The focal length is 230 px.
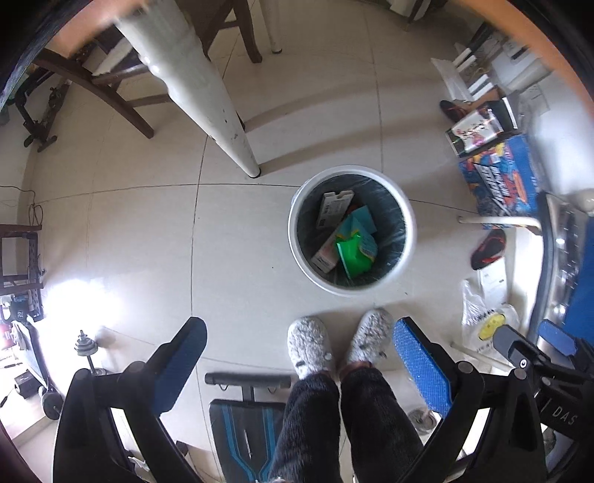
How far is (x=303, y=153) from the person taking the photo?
0.678 m

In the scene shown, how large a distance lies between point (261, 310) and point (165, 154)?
2.154 ft

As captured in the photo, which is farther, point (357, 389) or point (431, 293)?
point (431, 293)

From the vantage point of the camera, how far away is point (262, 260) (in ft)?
2.263

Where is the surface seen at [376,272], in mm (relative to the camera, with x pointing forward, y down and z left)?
(459, 43, -163)

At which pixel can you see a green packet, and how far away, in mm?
(352, 256), 436 mm

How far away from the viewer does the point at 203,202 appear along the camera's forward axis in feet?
2.244

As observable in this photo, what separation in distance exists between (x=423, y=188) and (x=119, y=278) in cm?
118.6

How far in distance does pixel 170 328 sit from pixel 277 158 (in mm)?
703

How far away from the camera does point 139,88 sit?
25.72 inches

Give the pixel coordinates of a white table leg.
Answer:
[208, 97]

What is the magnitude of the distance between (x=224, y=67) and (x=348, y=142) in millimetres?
608

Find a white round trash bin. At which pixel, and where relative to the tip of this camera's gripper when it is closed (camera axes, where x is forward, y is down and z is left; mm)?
(407,238), offset (293, -62, -220)

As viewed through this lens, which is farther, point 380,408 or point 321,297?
point 321,297

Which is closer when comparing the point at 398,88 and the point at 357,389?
the point at 357,389

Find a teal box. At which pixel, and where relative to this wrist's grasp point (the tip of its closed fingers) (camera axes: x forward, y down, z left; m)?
(365,219), offset (0.435, -0.118, -0.173)

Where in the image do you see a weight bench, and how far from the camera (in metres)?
[241, 420], 0.598 metres

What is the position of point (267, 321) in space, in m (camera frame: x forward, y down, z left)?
(0.696, 0.221, 0.100)

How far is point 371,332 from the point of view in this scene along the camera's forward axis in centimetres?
62.5

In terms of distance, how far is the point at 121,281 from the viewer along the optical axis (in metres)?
0.695

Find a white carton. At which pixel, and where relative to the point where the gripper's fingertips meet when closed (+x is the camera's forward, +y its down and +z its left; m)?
(332, 208), offset (0.420, -0.141, -0.083)

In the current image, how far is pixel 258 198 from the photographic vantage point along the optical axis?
0.683 metres

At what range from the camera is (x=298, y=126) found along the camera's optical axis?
2.212ft
